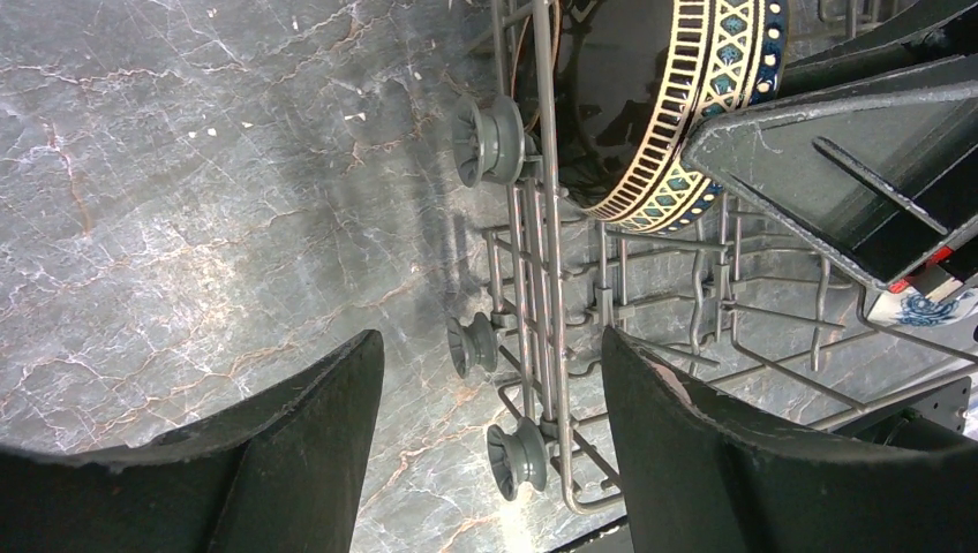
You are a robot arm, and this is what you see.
What distance along the pointing axis separates the jaws from the dish rack at (511, 161)?
=> 4.8 cm
What side-to-side motion aligns the claw with the dish rack at (511, 161)?
=> 0.7 cm to the right
